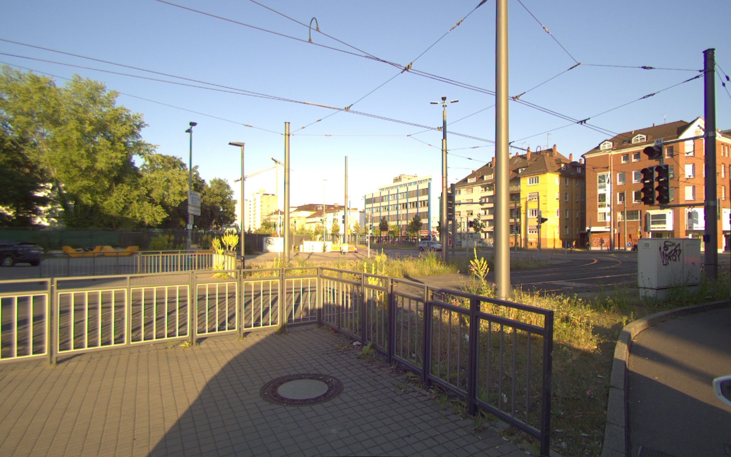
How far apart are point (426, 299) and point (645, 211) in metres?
69.3

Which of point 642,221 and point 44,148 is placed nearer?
point 44,148

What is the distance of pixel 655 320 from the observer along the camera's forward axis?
687cm

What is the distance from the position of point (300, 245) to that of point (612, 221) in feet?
179

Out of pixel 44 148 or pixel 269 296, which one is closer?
pixel 269 296

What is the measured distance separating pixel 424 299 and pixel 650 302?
4799mm

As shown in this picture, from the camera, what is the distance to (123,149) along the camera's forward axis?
51.9 m

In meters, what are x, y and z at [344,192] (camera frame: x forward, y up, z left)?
(42.27, 4.20, 2.66)

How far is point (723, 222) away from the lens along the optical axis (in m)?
57.0

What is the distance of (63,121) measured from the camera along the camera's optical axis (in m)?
44.4

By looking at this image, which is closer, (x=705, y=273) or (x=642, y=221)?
(x=705, y=273)

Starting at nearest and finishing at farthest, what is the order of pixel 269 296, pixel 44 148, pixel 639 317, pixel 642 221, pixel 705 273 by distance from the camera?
1. pixel 639 317
2. pixel 269 296
3. pixel 705 273
4. pixel 44 148
5. pixel 642 221

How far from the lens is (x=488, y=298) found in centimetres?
674

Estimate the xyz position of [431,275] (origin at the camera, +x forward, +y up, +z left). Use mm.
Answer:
(14844, -1687, -2497)

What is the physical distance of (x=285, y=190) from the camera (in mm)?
16664

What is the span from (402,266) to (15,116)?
4807cm

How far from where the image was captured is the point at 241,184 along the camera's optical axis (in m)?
13.3

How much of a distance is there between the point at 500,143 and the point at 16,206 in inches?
2599

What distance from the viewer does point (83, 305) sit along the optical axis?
26.6 feet

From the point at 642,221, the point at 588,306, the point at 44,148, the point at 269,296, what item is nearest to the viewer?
the point at 588,306

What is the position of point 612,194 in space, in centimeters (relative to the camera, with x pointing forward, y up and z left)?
(6603, 622, -4293)

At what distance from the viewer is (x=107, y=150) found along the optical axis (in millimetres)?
45648

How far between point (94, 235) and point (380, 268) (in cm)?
3922
